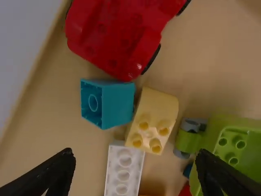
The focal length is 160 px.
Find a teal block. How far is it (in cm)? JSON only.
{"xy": [108, 103], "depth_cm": 11.1}
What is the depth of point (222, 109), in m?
0.146
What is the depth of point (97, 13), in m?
0.100
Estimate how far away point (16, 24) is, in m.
0.122
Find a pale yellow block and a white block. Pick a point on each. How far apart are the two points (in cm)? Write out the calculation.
Pale yellow block: at (151, 120), depth: about 12.6 cm
White block: at (124, 169), depth: about 15.0 cm
Gap in the image plane: about 5.5 cm
Depth gap = 15.0 - 12.6 = 2.4 cm
Distance = sqrt(gap in the image plane^2 + depth gap^2) = sqrt(5.5^2 + 2.4^2) = 6.0 cm
